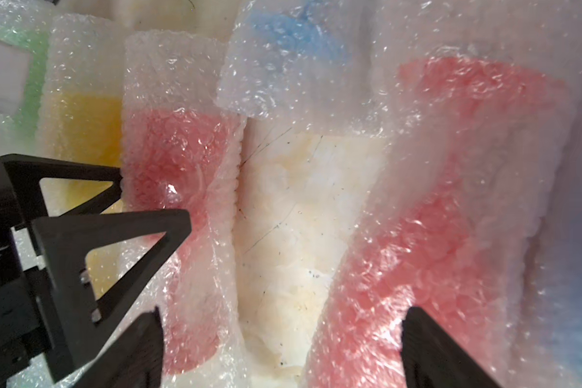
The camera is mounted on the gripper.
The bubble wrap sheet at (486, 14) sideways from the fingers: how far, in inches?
It's 3.5 in right.

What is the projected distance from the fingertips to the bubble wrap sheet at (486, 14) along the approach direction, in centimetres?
Still 9.0 cm.

